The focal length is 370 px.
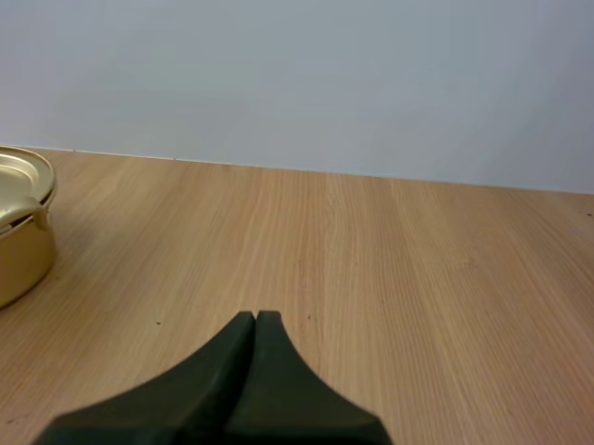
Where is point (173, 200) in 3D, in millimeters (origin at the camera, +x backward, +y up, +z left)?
(-407, 24, 137)

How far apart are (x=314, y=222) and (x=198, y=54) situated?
23.1cm

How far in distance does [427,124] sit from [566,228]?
0.646ft

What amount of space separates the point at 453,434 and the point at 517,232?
263mm

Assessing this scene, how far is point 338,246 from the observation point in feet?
1.173

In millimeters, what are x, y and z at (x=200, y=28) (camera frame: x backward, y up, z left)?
(-395, 210, 104)

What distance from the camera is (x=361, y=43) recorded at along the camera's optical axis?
0.394 metres

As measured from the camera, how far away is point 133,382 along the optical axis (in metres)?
0.229

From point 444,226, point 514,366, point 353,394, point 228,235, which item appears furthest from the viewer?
point 444,226

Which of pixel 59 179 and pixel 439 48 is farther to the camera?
pixel 59 179

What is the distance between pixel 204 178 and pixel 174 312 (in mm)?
217

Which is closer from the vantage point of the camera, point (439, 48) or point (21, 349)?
point (21, 349)

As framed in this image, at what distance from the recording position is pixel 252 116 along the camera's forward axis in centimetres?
44.8

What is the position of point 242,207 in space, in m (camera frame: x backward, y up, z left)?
(-0.405, 0.017, 0.060)

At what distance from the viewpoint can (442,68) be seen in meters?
0.403

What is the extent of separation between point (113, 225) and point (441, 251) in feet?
1.075

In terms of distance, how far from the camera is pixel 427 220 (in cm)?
40.6

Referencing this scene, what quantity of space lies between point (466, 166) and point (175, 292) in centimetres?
38.5

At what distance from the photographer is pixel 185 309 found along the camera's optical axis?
0.282m

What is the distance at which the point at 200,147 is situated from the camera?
1.565ft

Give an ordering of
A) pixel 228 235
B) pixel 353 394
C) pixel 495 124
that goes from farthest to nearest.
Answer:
pixel 495 124 → pixel 228 235 → pixel 353 394

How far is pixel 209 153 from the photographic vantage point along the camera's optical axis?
48.1 cm

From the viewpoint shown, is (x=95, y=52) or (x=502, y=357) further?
(x=95, y=52)
